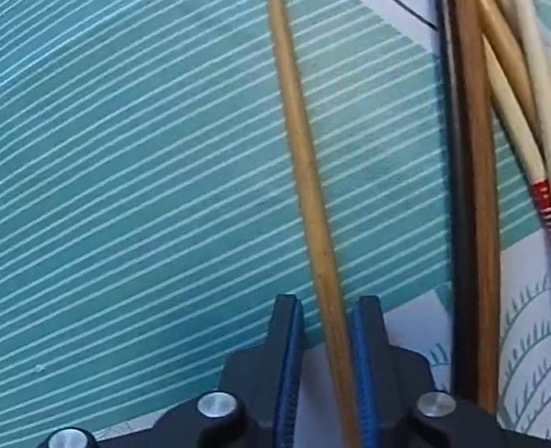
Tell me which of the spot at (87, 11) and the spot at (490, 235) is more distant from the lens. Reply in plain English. the spot at (87, 11)
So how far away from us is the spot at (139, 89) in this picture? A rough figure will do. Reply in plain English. 7 inches, roughly.
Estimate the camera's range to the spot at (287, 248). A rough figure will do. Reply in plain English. It's about 7 inches away.
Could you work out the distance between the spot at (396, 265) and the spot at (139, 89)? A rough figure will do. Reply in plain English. About 4 inches, straight-line.
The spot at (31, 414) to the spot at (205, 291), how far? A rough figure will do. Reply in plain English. About 4 inches apart.
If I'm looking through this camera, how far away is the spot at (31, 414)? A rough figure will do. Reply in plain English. That's 7 inches.
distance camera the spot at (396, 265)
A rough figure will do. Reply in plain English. 6 inches, roughly.
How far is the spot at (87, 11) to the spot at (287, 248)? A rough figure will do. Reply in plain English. It's about 5 inches.
